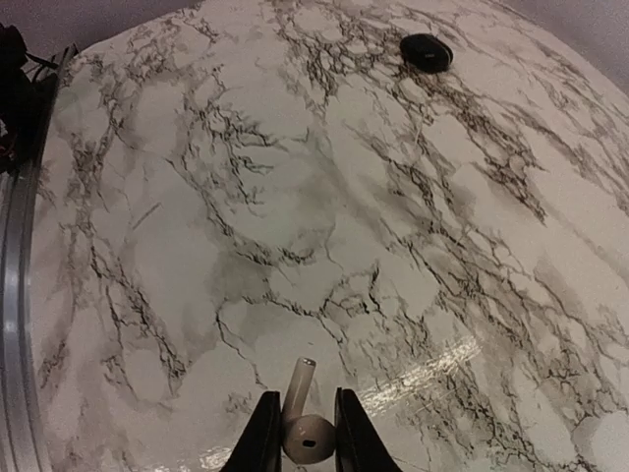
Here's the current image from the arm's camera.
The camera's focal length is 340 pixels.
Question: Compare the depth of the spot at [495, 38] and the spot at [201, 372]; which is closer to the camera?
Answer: the spot at [201, 372]

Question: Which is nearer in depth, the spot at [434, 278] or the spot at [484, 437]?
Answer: the spot at [484, 437]

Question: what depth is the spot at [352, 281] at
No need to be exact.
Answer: 8 inches

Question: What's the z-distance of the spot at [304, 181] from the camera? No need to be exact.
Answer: 9 inches

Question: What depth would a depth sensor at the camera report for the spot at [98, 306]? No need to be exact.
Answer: 8 inches

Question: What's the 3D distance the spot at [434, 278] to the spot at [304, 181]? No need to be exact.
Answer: 4 inches

